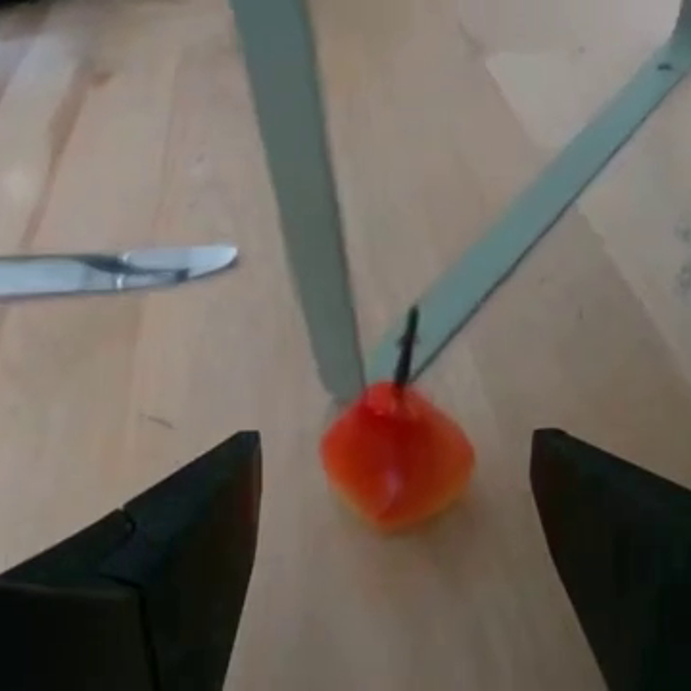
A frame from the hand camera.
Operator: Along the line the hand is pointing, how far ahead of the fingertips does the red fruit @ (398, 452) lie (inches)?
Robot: Approximately 0.4 inches.
